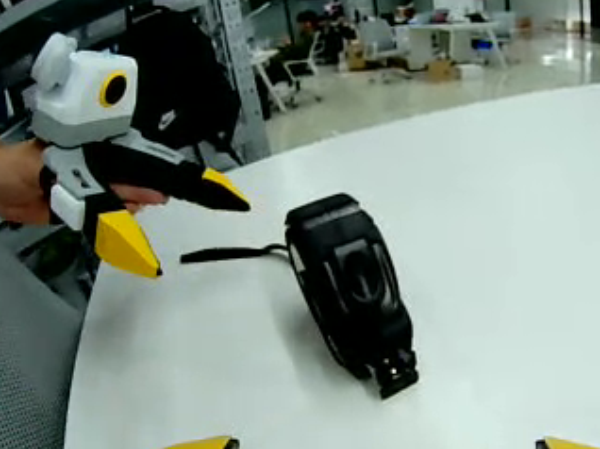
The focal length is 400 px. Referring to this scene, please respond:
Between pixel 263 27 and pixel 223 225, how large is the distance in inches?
233.48

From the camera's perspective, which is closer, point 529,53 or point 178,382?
point 178,382

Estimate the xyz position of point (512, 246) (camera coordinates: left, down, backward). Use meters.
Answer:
(-0.161, 0.016, -0.275)

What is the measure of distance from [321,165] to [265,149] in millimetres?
609

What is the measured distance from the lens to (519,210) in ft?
1.040

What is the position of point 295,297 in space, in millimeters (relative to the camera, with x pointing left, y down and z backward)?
(4, 55, -303)

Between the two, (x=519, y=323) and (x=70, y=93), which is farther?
(x=70, y=93)

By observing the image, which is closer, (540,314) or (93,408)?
(540,314)

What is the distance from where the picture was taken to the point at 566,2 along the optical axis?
14.085 ft

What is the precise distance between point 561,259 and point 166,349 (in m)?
0.302

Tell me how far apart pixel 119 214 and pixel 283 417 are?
149 mm

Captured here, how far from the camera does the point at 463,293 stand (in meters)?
0.249

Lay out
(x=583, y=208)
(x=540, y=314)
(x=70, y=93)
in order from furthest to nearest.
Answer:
(x=583, y=208), (x=70, y=93), (x=540, y=314)

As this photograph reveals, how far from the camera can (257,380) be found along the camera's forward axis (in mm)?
233

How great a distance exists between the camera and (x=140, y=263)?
0.695 feet

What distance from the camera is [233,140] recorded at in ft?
3.696

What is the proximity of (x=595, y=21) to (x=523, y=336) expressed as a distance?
6450 mm

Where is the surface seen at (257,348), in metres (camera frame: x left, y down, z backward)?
(0.031, 0.082, -0.261)

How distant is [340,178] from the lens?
1.604 feet

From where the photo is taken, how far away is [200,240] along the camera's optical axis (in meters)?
0.432

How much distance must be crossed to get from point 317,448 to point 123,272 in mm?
324

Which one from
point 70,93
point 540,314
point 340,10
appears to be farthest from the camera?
point 340,10

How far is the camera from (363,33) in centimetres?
498.3
